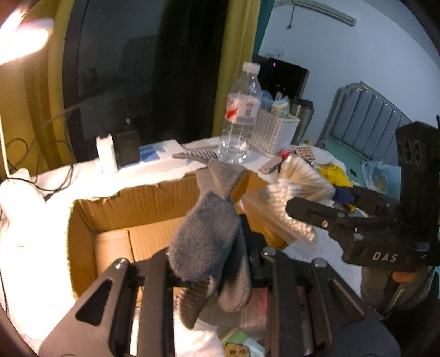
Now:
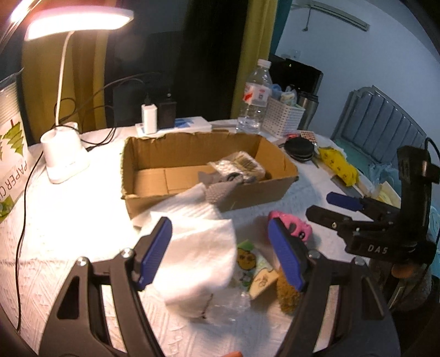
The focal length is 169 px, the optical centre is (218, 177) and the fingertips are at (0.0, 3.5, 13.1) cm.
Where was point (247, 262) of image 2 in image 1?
[240, 355]
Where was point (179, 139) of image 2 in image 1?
[140, 194]
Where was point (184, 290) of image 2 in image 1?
out of view
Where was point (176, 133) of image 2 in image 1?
[136, 184]
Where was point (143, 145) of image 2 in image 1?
[95, 207]
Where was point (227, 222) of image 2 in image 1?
[210, 336]
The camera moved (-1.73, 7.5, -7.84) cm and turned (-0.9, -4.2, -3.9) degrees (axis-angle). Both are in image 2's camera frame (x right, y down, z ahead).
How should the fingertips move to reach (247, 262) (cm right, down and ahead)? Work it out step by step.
In image 1: (240, 355)
Lens distortion: too large to triangulate
Depth ≈ 16.9 cm
Right of the camera ≈ 3.2 cm
Down from the camera ≈ 9.5 cm
Offset = (right, down, depth) - fingertips = (3.2, 9.5, 16.9) - (0.0, 3.5, 13.1) = (3.2, 6.0, 3.8) cm
Would closing now pinch that exact spot? no
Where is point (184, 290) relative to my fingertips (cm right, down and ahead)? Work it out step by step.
In image 1: out of view, so can't triangulate
Depth ≈ 11.2 cm
Right of the camera ≈ -2.7 cm
Down from the camera ≈ 9.1 cm
Offset = (right, down, depth) - fingertips = (-2.7, 9.1, 11.2) - (0.0, 3.5, 13.1) = (-2.7, 5.6, -1.9) cm
Would closing now pinch that exact spot? no
